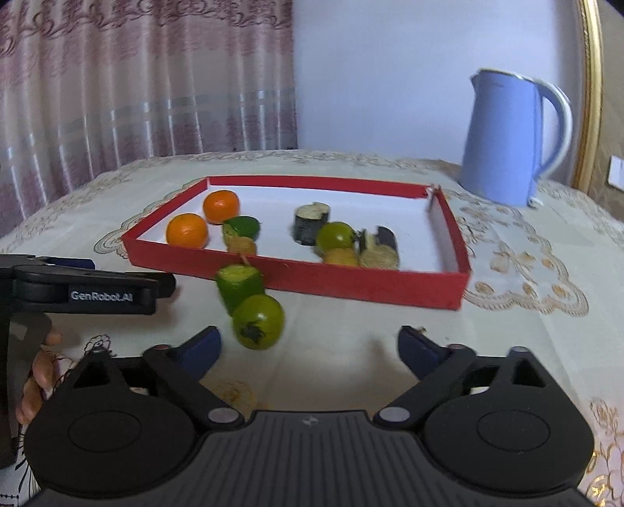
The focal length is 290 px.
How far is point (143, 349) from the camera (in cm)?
17.5
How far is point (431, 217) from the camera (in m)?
0.332
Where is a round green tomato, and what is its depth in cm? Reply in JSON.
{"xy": [258, 317], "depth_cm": 17.0}
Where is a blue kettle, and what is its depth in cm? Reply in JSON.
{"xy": [503, 168], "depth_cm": 38.9}
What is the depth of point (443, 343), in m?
0.180
